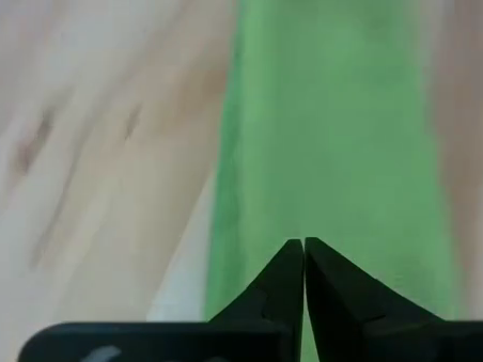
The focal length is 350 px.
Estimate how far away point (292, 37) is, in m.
0.19
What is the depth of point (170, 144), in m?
0.17
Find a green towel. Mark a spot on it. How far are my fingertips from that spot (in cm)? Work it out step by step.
Where the fingertips would meet: pixel (301, 254), depth ≈ 11.0 cm
Green towel: pixel (328, 174), depth ≈ 16.2 cm
Forward = object depth - fingertip depth = 16.2 - 11.0 = 5.2 cm
Right of the fingertips ≈ 1.8 cm
Down from the fingertips ≈ -2.8 cm
Straight-line distance = sqrt(forward^2 + right^2 + down^2) = sqrt(5.2^2 + 1.8^2 + (-2.8)^2) = 6.2 cm
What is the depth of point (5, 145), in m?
0.16
